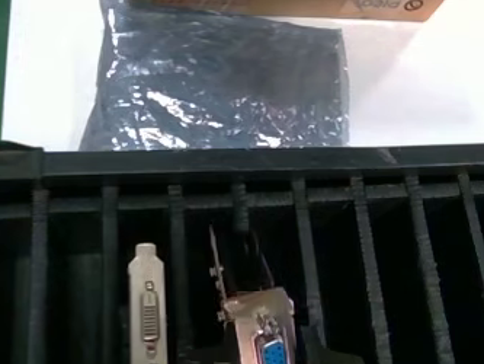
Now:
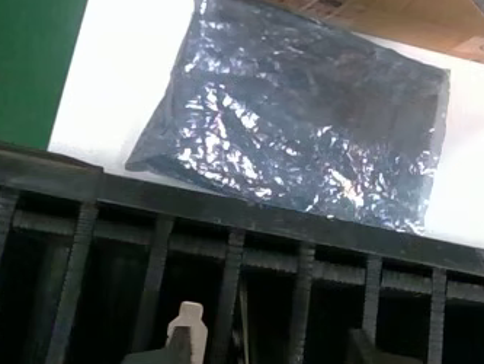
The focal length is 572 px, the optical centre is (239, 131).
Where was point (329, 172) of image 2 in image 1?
[255, 135]
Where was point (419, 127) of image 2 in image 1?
[325, 82]
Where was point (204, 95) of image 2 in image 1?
[129, 94]
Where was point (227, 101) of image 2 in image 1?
[150, 94]
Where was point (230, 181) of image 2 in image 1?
hidden
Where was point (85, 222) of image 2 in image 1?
[39, 202]
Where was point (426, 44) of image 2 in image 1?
[315, 12]
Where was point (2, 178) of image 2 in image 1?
out of view
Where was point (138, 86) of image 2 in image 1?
[70, 102]
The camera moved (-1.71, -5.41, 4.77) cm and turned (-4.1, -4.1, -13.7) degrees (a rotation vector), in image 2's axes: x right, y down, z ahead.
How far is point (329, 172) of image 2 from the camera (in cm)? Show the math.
Match in image 1: (255, 135)
Lens distortion: small
With the camera's turn undone = (255, 135) rotated by (4.1, 4.1, 13.7) degrees = (299, 103)
Parallax in y = 103 - 172 = -69 px
Pixels from centre = 103 - 131 = -28 px
Depth = (focal length * move down - pixels from centre * move ahead) / parallax = (572 * (-5.41) - (-28) * 4.77) / (-69) = (-3094.52 - (-133.56)) / (-69) = -2960.96 / (-69) = 42.9 cm
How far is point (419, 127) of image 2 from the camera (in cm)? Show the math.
Match in image 1: (325, 82)
Lens distortion: small
With the camera's turn undone = (325, 82) rotated by (4.1, 4.1, 13.7) degrees = (382, 67)
Parallax in y = 67 - 127 = -60 px
Pixels from centre = 67 - 131 = -64 px
Depth = (focal length * move down - pixels from centre * move ahead) / parallax = (572 * (-5.41) - (-64) * 4.77) / (-60) = (-3094.52 - (-305.28)) / (-60) = -2789.24 / (-60) = 46.5 cm
